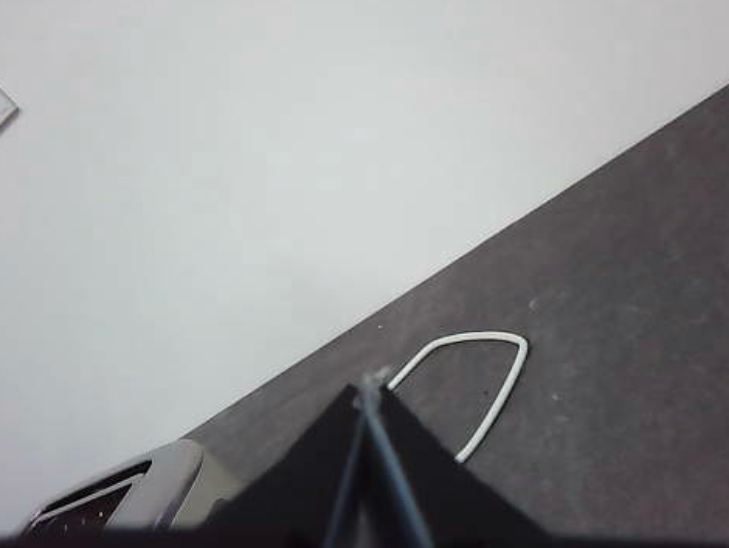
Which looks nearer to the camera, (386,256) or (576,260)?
(576,260)

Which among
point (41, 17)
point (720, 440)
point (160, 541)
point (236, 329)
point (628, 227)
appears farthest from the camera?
point (236, 329)

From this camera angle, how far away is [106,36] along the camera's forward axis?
0.763 metres

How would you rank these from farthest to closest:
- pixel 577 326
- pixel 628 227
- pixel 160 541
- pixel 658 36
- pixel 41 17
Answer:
pixel 41 17, pixel 658 36, pixel 628 227, pixel 577 326, pixel 160 541

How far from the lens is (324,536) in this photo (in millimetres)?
81

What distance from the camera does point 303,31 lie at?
2.425 ft

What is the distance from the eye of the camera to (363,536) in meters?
0.124

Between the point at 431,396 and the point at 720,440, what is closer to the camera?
the point at 720,440

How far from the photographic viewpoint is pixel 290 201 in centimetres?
83.4

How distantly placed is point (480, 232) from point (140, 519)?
1.777 ft

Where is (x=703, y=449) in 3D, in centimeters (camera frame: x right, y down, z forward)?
(19.2, 10.0, 39.7)

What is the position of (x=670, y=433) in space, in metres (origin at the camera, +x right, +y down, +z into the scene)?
(0.185, 0.096, 0.422)

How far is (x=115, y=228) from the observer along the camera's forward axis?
87.4 cm

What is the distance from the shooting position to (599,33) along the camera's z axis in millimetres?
707

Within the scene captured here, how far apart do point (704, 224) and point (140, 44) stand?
594 mm

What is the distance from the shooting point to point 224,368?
96.7 cm

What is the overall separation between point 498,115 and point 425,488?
712 millimetres

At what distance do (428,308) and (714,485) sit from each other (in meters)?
0.442

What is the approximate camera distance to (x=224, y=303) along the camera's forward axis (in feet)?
3.001

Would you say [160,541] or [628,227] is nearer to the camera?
[160,541]

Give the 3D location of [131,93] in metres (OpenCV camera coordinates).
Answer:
(-0.262, -0.203, 0.790)

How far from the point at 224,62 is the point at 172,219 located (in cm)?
20.7

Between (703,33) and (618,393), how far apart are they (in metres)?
0.424
